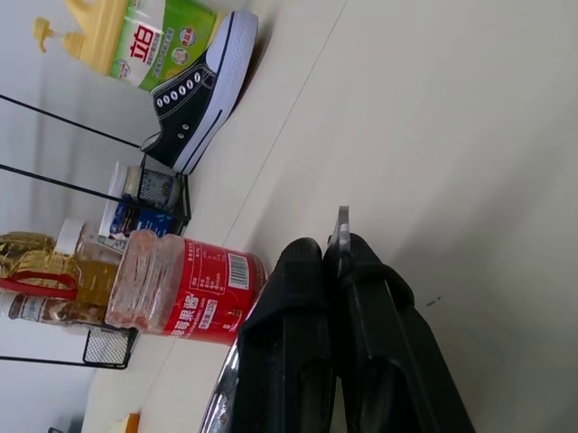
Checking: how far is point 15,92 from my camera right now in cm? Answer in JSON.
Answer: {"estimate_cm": 52.9}
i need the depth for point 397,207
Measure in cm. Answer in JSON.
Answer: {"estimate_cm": 13.7}
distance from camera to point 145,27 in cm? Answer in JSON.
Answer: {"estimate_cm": 44.2}
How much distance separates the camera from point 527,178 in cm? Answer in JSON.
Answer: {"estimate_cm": 9.8}
